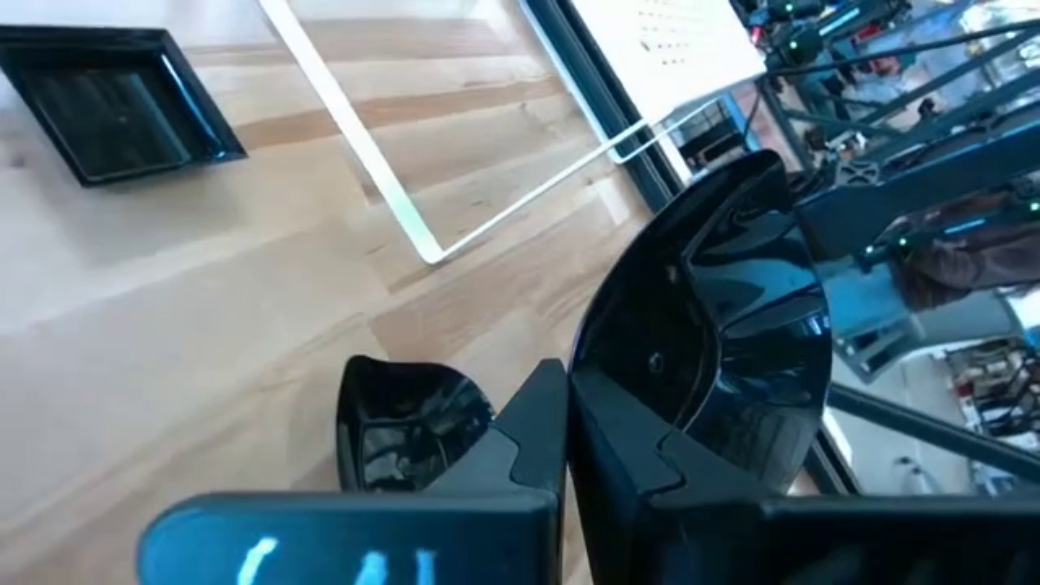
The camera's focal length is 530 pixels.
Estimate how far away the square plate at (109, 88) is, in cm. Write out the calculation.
Physical span: about 6.3 cm
Opposite edges: (50, 139), (180, 53)
Apparent span = sqrt((180 - 50)^2 + (139 - 53)^2) = 156 px
Distance from the camera = focal length * physical span / apparent span = 530 * 6.3 / 156 = 21.4 cm
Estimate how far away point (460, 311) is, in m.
0.299
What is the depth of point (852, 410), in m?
0.542
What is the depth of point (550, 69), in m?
0.515
